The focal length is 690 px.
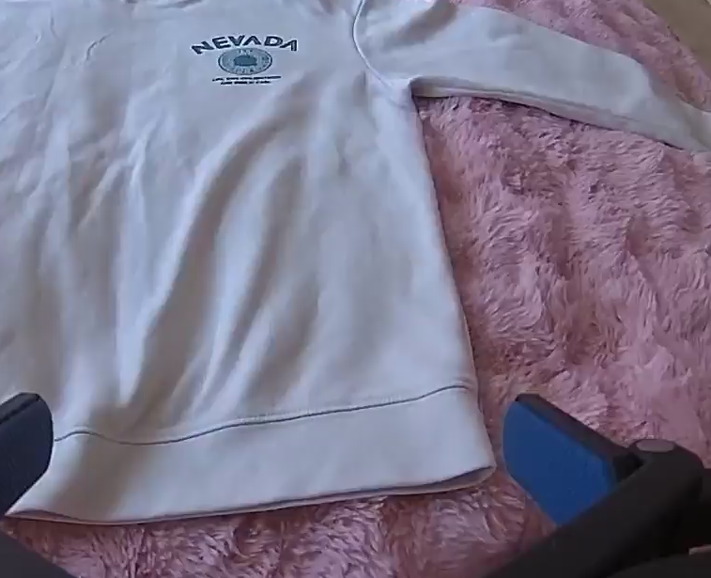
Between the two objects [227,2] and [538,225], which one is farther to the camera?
[227,2]

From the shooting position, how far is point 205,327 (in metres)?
0.39

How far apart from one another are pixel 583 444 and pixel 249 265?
1.082 feet

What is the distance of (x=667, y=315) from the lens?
16.11 inches

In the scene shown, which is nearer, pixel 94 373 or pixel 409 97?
pixel 94 373

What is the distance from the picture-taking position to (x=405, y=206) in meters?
0.46

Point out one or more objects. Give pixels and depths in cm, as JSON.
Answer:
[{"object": "bed", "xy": [604, 236], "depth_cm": 45.1}]

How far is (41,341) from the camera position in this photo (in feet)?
1.21

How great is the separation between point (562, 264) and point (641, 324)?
0.07 metres

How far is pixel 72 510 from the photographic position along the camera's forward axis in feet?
1.00

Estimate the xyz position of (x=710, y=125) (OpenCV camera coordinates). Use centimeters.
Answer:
(35.4, -15.3, 61.3)

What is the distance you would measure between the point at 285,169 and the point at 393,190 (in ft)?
0.25

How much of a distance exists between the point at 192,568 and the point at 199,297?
0.532 ft

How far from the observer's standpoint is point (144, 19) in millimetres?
603

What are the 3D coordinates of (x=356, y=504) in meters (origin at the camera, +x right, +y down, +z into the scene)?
(0.002, 0.103, 0.323)

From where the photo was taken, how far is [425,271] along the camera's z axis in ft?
1.39

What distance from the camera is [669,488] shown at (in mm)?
81

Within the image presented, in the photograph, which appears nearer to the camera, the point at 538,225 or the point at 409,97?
the point at 538,225
